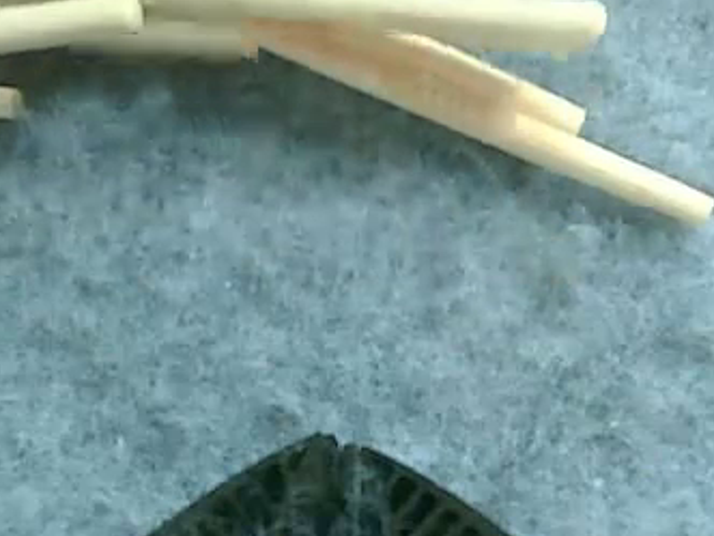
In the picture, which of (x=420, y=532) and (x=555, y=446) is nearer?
(x=420, y=532)

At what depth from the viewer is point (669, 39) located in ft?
0.47

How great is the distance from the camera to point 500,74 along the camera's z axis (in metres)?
0.13

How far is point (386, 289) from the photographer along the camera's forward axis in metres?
0.14

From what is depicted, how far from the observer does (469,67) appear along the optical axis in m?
0.13

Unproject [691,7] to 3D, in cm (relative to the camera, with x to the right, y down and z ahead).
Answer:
(5.1, -3.9, 14.5)

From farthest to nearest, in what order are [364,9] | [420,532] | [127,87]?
[127,87] > [364,9] > [420,532]

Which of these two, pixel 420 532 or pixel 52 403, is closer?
pixel 420 532

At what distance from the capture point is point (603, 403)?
5.37 inches

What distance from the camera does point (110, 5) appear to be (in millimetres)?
136

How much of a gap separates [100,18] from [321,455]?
6.8cm

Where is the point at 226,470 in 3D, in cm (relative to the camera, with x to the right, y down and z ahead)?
(-1.8, 2.9, 13.8)

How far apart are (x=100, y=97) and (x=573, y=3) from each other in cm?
7.2

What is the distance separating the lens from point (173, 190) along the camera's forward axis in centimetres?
14.6

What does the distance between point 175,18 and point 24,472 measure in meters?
0.07

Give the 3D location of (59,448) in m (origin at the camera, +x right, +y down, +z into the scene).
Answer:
(-0.042, 0.026, 0.141)

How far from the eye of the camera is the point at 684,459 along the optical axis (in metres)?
0.13

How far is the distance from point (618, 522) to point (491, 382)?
0.03m

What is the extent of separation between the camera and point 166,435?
5.51 inches

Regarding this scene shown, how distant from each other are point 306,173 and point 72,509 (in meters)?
0.06

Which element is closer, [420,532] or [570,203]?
[420,532]

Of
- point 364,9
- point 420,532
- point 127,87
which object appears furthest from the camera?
point 127,87

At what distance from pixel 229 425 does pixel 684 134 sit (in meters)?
0.08
